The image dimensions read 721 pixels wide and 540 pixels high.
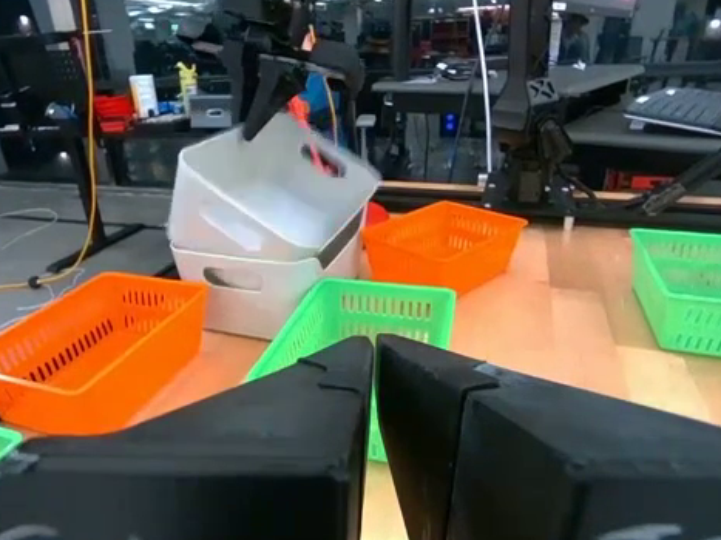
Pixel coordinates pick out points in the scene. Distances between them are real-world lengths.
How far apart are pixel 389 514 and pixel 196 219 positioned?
0.28 meters

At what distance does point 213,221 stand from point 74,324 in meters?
0.15

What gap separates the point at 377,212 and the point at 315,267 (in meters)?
0.32

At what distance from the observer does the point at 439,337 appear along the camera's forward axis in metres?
0.39

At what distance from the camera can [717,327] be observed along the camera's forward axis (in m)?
0.41

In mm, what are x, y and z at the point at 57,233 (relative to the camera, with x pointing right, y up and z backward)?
(-1918, 230, -3027)

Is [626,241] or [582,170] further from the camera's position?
[582,170]

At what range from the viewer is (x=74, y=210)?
3.38 m

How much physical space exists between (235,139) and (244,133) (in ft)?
0.05

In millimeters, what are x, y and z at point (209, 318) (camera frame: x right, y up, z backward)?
(-142, -45, -458)

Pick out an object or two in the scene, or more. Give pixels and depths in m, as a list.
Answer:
- top basket (277, 187): 0.556 m

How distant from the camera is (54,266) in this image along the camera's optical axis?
2584 mm

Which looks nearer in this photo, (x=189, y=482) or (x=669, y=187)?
(x=189, y=482)

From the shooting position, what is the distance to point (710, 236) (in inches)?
20.65

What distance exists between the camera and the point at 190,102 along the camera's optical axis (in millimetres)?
2133

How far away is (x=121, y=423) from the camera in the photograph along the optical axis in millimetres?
346

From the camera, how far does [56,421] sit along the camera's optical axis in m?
0.32

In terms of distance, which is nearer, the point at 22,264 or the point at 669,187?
the point at 669,187
